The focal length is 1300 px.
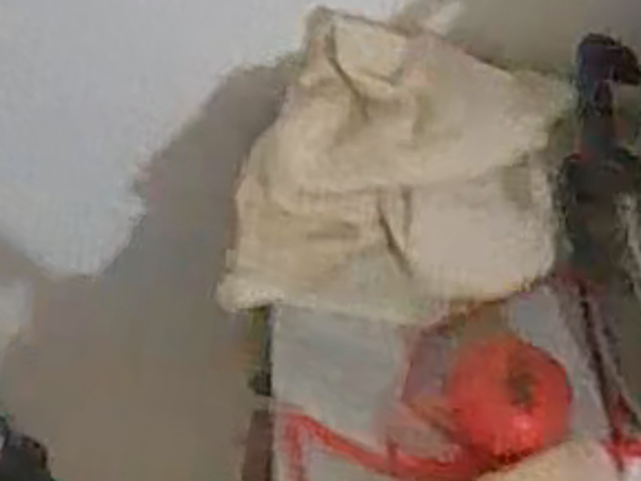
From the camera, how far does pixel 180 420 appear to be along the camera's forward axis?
1140mm

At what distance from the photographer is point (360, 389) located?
0.83m

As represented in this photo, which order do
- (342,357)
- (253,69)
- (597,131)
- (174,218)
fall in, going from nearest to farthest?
(597,131) < (342,357) < (253,69) < (174,218)

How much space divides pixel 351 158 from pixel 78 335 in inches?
16.15

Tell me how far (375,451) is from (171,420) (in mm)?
376

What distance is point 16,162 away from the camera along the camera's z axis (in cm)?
105.3

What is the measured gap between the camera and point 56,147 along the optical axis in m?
1.04

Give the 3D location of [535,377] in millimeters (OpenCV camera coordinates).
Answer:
(127, 81, 790)

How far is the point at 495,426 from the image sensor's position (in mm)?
788

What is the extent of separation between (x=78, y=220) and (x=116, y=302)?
82 millimetres

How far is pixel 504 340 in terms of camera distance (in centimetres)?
83.0

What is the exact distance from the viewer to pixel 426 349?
0.83m

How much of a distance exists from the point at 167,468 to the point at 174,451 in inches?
0.82

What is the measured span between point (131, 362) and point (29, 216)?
15.7cm

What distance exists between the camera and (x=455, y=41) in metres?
0.90

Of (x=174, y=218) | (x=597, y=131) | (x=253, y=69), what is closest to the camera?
(x=597, y=131)

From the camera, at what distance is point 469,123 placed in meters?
0.82

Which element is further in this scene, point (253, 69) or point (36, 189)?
point (36, 189)

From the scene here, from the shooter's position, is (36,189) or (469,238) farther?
(36,189)

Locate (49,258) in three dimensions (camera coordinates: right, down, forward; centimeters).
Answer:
(-23.1, 1.5, 109.6)

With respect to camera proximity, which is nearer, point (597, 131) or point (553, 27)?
point (597, 131)

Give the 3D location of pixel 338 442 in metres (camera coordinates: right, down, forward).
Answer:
(0.010, 0.121, 0.792)

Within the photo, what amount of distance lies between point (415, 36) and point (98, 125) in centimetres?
28.0
